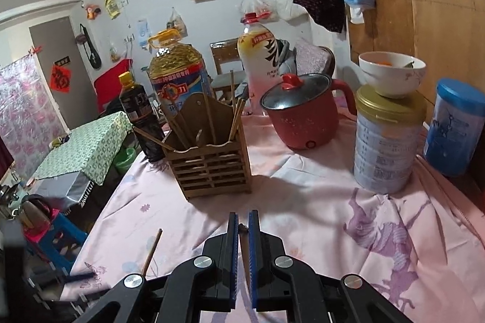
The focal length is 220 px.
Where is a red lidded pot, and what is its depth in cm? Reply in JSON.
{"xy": [302, 115], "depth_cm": 42.8}
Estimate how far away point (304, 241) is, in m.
0.328
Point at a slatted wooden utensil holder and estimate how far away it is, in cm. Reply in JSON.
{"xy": [208, 166], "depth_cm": 41.1}
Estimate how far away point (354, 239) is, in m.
0.306
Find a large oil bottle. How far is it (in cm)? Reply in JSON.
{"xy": [179, 75], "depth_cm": 55.0}
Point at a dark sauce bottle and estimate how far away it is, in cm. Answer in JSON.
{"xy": [137, 115], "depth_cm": 53.7}
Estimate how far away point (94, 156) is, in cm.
145.6
